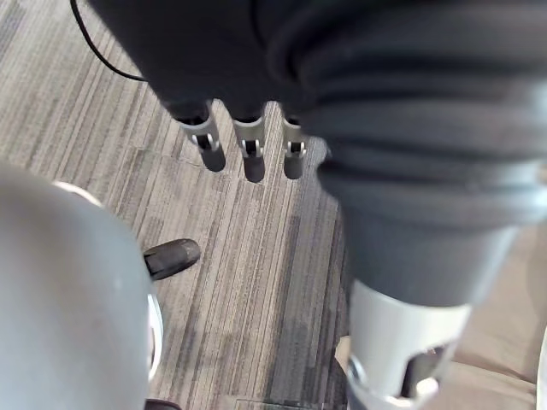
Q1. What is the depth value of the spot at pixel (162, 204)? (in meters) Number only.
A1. 0.551

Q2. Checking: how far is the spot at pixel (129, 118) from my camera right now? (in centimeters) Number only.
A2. 54.9

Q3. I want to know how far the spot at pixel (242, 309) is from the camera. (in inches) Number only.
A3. 22.7

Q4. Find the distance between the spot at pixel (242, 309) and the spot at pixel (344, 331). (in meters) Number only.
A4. 0.260

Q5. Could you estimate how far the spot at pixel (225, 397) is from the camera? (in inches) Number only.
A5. 21.3

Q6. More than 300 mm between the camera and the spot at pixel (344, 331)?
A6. yes

